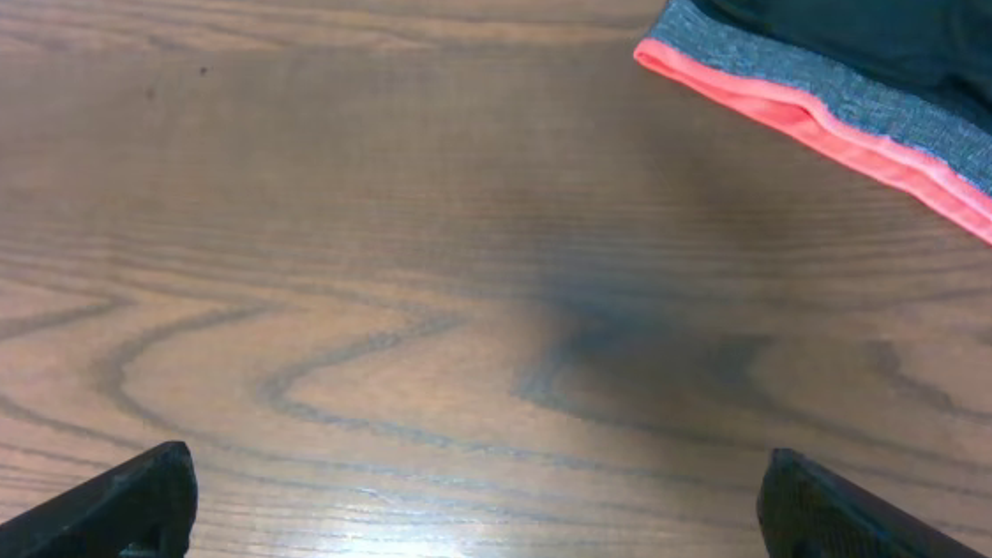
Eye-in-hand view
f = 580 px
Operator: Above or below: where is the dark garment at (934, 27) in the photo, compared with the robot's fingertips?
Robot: In the photo, the dark garment at (934, 27) is above the robot's fingertips.
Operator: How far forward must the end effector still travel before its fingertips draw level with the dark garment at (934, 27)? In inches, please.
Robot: Estimated 11 inches.
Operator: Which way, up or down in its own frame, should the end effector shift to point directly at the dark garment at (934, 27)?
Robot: Move the gripper up.
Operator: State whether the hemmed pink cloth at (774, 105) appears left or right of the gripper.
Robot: Right, no doubt.
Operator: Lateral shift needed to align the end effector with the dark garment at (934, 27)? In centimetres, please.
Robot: Maybe 26 centimetres right.
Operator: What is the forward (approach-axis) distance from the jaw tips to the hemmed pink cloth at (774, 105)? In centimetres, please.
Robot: I'd say 26 centimetres.
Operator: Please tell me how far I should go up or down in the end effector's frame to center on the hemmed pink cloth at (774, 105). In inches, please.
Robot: Go 1 inch up.
